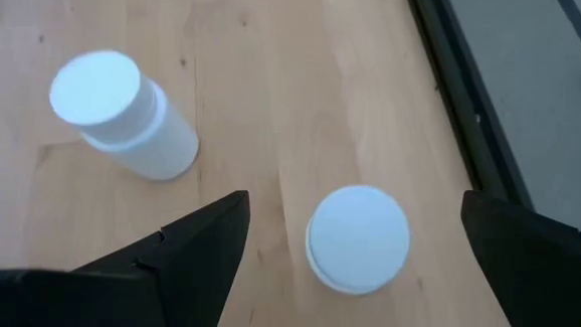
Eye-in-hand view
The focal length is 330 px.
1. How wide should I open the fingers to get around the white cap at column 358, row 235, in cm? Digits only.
3.9
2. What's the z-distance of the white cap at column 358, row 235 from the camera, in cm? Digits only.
12.7
